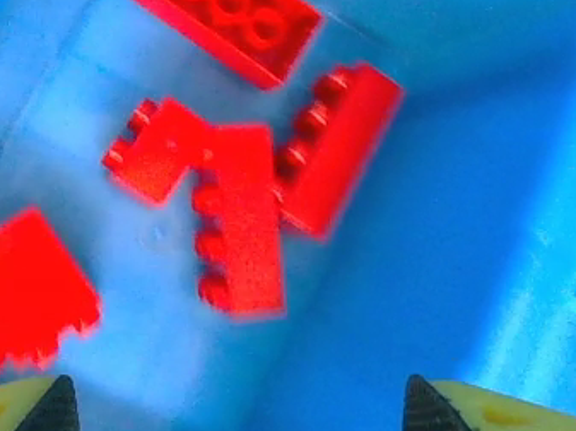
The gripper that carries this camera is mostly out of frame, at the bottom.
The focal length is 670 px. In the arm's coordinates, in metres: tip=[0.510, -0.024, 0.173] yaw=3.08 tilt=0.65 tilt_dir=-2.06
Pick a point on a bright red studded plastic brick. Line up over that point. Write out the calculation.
Bright red studded plastic brick: pixel (21, 281)
Going straight down, the gripper lands at: (117, 308)
Offset right in the picture ≈ -0.033 m
Offset up in the picture ≈ 0.012 m
Picture right, in the arm's axes = (cos(yaw), sin(yaw)) = (cos(3.08), sin(3.08)) = (-0.998, 0.062)
Picture up, in the arm's axes = (-sin(yaw), cos(yaw)) = (-0.062, -0.998)
Move = offset right * picture right + offset up * picture up = -0.033 * (-0.998, 0.062) + 0.012 * (-0.062, -0.998) = (0.032, -0.014) m
Goal = tip + move = (0.510, -0.024) + (0.032, -0.014) = (0.542, -0.038) m
Length of the move = sqrt(0.032^2 + (-0.014)^2) = 0.035 m
Lined up before the move (within 0.02 m)? 0.035 >= 0.02, so no
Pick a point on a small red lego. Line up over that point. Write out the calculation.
Small red lego: pixel (238, 242)
Going straight down, the gripper lands at: (117, 308)
Offset right in the picture ≈ 0.037 m
Offset up in the picture ≈ 0.024 m
Picture right, in the arm's axes = (cos(yaw), sin(yaw)) = (cos(3.08), sin(3.08)) = (-0.998, 0.062)
Picture up, in the arm's axes = (-sin(yaw), cos(yaw)) = (-0.062, -0.998)
Move = offset right * picture right + offset up * picture up = 0.037 * (-0.998, 0.062) + 0.024 * (-0.062, -0.998) = (-0.038, -0.022) m
Goal = tip + move = (0.510, -0.024) + (-0.038, -0.022) = (0.472, -0.046) m
Length of the move = sqrt((-0.038)^2 + (-0.022)^2) = 0.044 m
Lined up before the move (within 0.02 m)? 0.044 >= 0.02, so no
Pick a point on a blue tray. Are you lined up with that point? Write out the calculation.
Blue tray: pixel (558, 238)
Going straight down, the gripper lands at: (117, 308)
Offset right in the picture ≈ 0.095 m
Offset up in the picture ≈ 0.025 m
Picture right, in the arm's axes = (cos(yaw), sin(yaw)) = (cos(3.08), sin(3.08)) = (-0.998, 0.062)
Picture up, in the arm's axes = (-sin(yaw), cos(yaw)) = (-0.062, -0.998)
Move = offset right * picture right + offset up * picture up = 0.095 * (-0.998, 0.062) + 0.025 * (-0.062, -0.998) = (-0.096, -0.019) m
Goal = tip + move = (0.510, -0.024) + (-0.096, -0.019) = (0.414, -0.043) m
Length of the move = sqrt((-0.096)^2 + (-0.019)^2) = 0.098 m
Lined up (within 0.02 m)? 0.098 >= 0.02, so no
